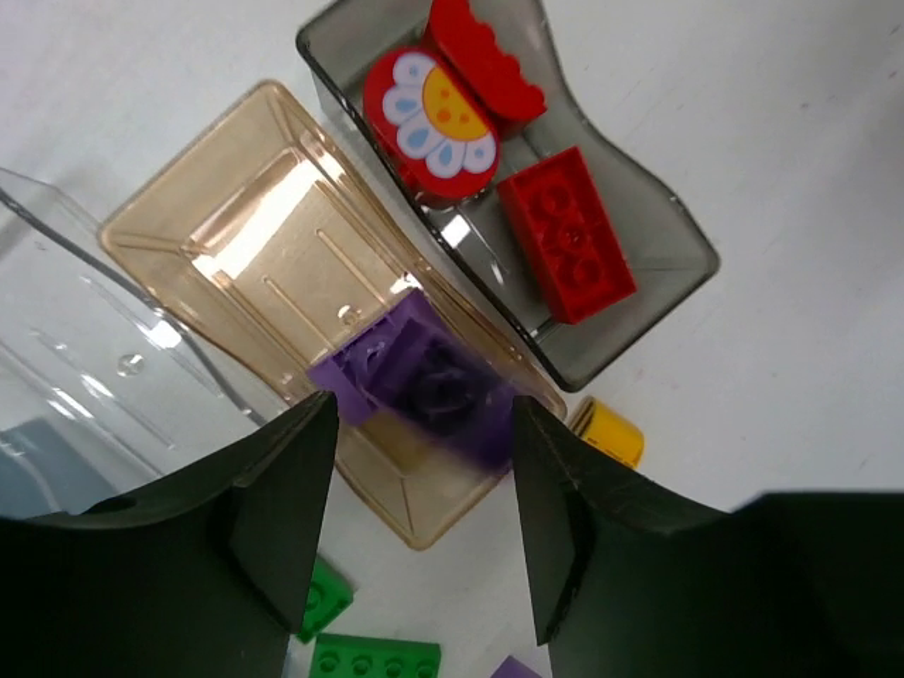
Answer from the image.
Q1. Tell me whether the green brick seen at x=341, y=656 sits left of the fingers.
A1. Yes.

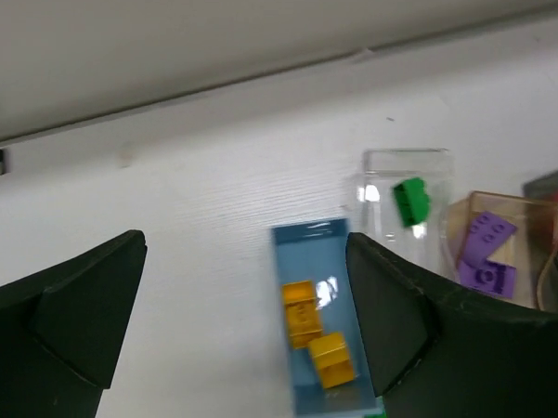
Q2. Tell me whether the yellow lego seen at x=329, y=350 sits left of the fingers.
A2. No.

